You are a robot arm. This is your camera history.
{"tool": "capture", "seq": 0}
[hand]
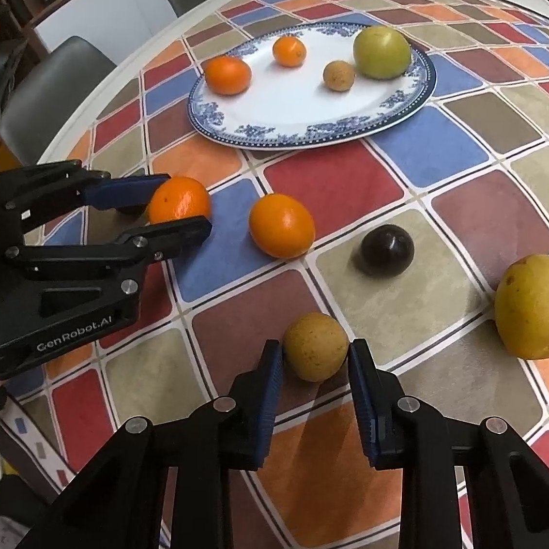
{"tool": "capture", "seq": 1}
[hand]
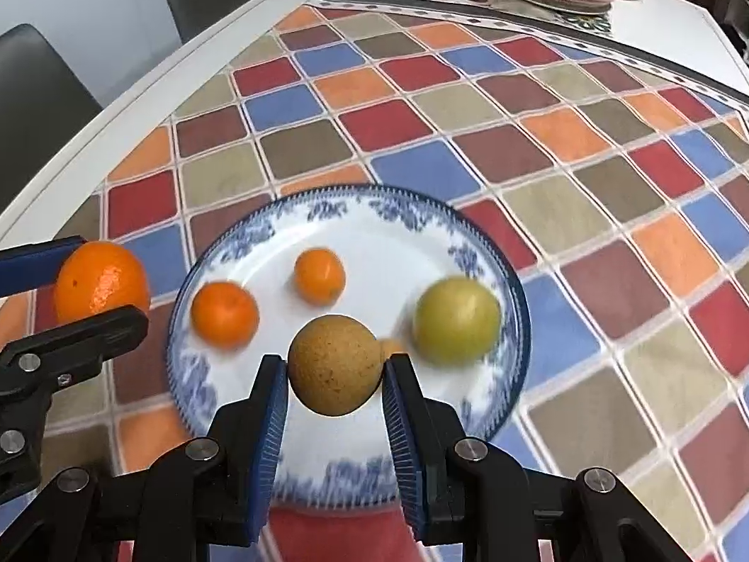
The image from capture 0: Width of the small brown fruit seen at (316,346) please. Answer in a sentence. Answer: The breadth of the small brown fruit seen at (316,346) is about 1.0 in.
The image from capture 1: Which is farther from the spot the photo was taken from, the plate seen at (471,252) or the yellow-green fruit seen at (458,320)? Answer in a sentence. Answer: Out of the plate seen at (471,252) and the yellow-green fruit seen at (458,320), the one further from the camera is the plate.
